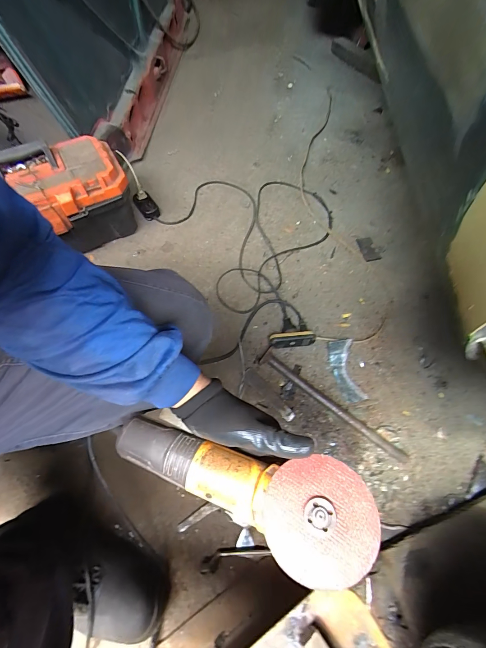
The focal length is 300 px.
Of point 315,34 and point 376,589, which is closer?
point 376,589

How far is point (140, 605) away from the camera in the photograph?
0.479 metres

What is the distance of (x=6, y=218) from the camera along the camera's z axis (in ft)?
0.824

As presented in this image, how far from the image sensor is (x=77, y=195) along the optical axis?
69.3 cm

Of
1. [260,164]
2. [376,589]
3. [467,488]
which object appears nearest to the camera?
[376,589]

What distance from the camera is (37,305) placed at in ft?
0.887

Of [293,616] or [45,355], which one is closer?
[45,355]

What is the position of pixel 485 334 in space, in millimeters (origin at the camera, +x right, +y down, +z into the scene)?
(230, 10, 288)

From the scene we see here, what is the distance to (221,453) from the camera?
1.125ft

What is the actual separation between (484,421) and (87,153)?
1.114m

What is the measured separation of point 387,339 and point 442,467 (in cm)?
30.1

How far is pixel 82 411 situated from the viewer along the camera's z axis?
37.1 centimetres

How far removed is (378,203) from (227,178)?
507mm

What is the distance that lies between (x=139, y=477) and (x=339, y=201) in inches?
38.71

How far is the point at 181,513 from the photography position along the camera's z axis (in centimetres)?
58.7

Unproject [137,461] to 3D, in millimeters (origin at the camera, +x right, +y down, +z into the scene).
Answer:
(-122, 160, 353)

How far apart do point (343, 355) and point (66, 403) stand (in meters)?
0.583

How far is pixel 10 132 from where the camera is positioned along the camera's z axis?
851mm

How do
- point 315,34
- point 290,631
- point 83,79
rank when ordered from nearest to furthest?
1. point 290,631
2. point 83,79
3. point 315,34

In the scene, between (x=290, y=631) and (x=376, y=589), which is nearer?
(x=290, y=631)

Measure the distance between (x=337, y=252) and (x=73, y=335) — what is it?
77.7 centimetres

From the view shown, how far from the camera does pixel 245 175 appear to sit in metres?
1.028

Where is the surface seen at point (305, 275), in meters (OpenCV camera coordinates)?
(0.175, -0.137, 0.853)
